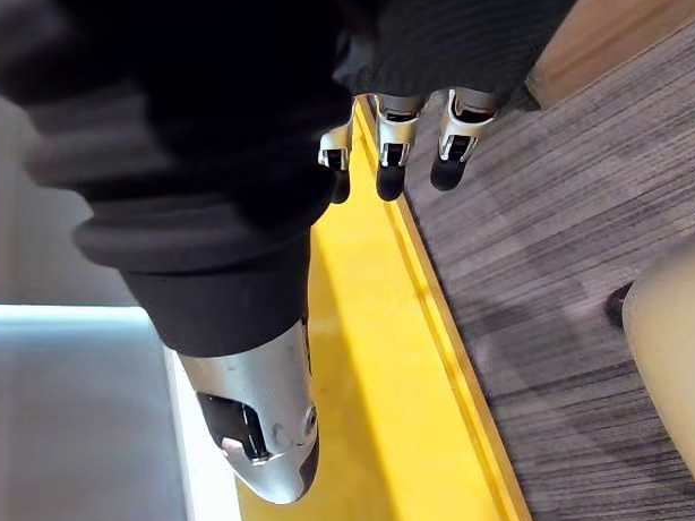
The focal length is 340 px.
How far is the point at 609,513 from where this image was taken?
1.563ft

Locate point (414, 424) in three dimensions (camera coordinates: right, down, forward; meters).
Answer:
(0.088, 0.212, 0.440)

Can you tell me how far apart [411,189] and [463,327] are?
11.82 inches

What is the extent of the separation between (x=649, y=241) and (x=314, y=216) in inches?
24.45

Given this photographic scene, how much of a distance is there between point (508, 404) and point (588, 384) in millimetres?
120

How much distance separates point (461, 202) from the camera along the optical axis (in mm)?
666

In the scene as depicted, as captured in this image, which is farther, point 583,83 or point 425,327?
point 583,83

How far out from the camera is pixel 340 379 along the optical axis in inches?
20.06

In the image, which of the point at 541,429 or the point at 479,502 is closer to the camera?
the point at 479,502

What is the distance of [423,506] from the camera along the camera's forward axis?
0.420 meters

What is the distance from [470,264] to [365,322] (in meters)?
0.259

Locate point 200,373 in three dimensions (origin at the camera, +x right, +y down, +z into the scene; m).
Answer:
(-0.028, 0.021, 0.063)

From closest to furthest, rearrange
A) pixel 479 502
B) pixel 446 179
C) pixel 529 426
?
pixel 446 179, pixel 479 502, pixel 529 426

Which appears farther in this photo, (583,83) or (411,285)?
(583,83)

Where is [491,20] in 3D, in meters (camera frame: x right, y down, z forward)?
(0.027, -0.045, 0.067)

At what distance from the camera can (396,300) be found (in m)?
0.478

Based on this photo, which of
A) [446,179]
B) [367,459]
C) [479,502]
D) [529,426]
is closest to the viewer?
[446,179]

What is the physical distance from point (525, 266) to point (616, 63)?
34.0cm

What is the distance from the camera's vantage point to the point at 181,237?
0.050 metres

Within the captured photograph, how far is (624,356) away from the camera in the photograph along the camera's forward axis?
1.634 ft

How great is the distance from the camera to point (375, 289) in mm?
499

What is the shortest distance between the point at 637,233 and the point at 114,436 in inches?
43.99

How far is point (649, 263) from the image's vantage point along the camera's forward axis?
0.498 m
